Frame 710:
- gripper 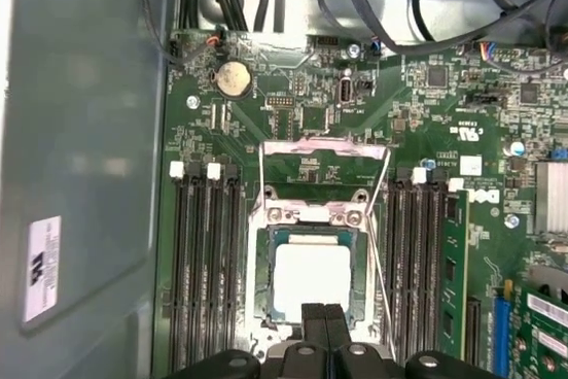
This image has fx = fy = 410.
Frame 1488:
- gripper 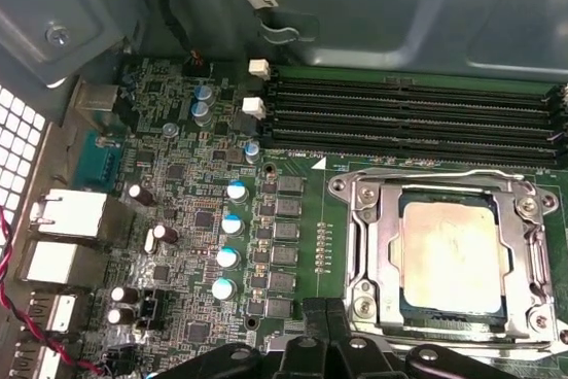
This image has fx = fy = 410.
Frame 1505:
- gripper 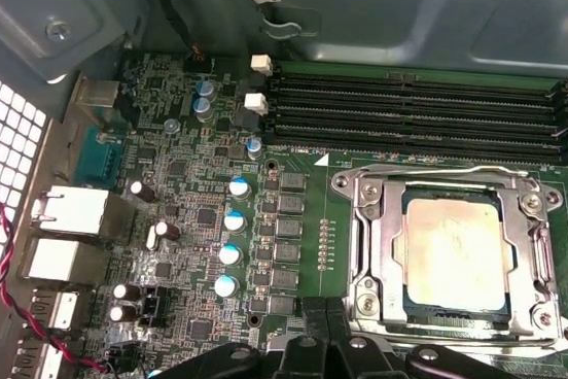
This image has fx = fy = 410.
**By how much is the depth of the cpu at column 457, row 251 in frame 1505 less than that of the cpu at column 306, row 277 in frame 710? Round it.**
7 cm.

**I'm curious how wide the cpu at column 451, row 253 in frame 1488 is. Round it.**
Approx. 5 cm.

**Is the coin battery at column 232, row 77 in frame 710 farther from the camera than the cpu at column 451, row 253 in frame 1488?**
Yes.

